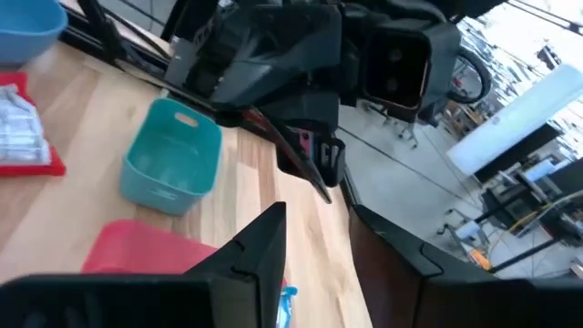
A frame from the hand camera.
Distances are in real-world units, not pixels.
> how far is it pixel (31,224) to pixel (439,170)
Around 534 cm
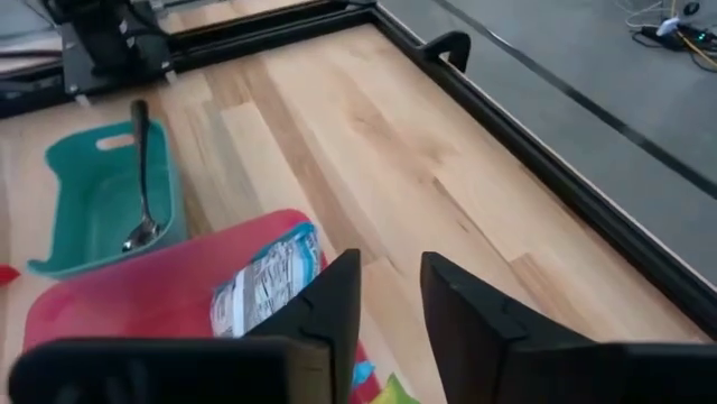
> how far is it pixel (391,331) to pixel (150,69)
Around 43 cm
